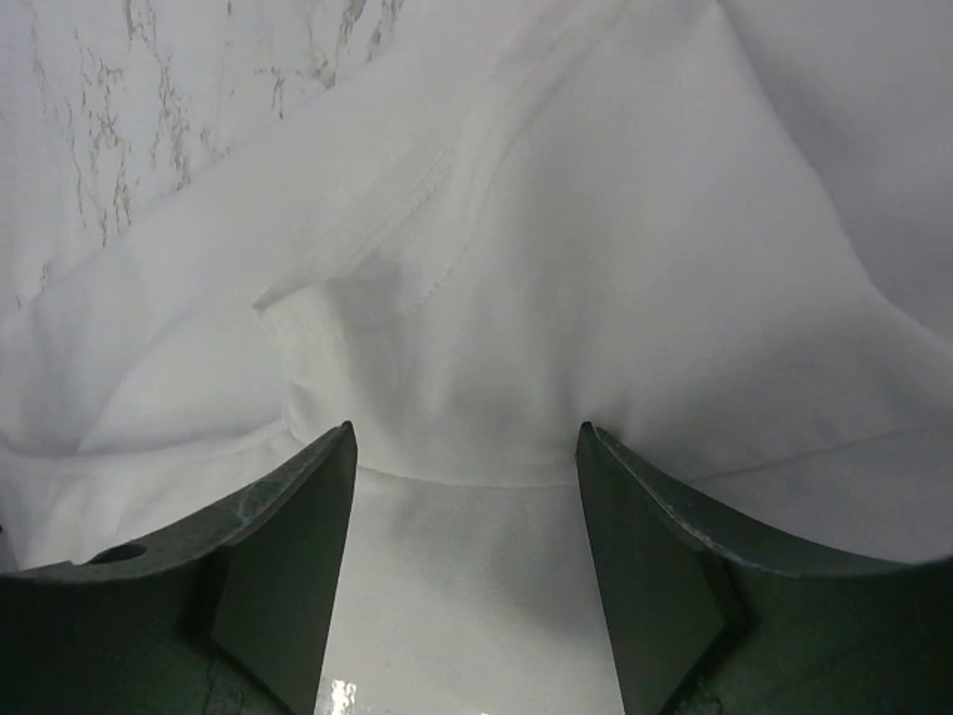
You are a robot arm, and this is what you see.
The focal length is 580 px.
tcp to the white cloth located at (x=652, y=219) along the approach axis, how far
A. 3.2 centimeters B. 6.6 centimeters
A. 3.2 centimeters

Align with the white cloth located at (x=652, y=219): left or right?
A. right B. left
A. right

